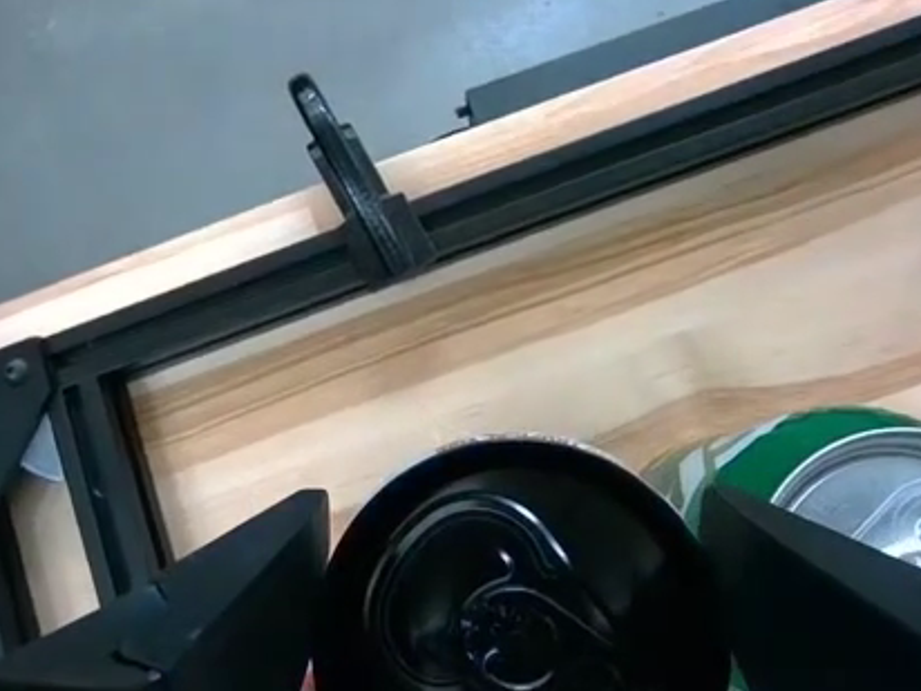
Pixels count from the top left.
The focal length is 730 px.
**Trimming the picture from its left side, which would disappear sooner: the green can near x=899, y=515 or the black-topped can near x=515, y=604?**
The black-topped can.

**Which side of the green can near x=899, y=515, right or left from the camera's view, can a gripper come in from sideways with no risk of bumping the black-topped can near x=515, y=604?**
Right.

